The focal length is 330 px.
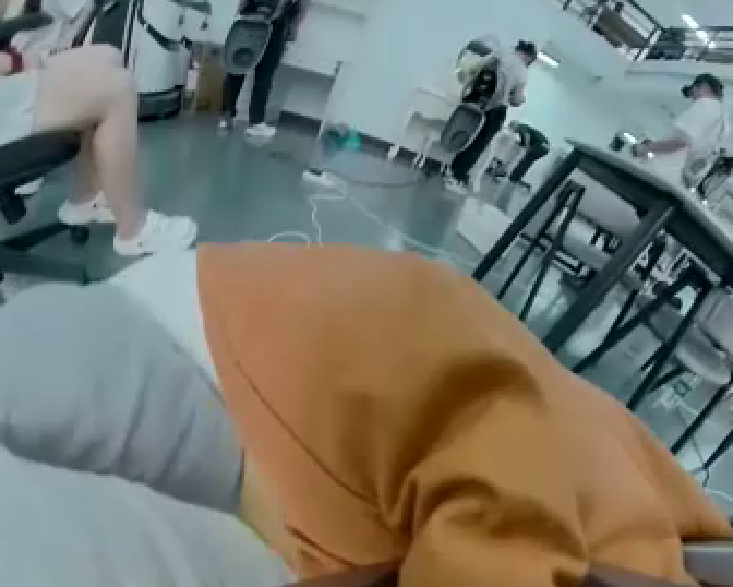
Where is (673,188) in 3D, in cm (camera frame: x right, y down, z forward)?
(52.2, -24.1, 44.9)

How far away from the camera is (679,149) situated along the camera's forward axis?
142.7cm

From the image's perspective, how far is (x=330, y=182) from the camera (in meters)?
2.218

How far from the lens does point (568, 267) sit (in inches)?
97.62

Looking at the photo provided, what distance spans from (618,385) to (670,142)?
157.4 centimetres

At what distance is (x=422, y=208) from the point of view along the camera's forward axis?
7.781ft

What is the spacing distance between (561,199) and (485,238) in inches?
33.81

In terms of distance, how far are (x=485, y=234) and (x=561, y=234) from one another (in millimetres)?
973

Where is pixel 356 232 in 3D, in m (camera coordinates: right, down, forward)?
(-0.050, -0.292, 1.692)

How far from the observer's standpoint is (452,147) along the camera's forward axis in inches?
125.07

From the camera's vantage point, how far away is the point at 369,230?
1763 millimetres

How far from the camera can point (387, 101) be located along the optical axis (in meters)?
3.731

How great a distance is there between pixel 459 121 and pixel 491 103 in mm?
333

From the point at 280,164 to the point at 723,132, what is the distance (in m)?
2.728

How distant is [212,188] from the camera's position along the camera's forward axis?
176.2 cm

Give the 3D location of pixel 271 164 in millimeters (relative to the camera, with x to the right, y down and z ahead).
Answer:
(-635, -843, 2315)

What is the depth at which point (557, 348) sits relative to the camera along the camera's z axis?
61.8cm

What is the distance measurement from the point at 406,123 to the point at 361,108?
0.592m
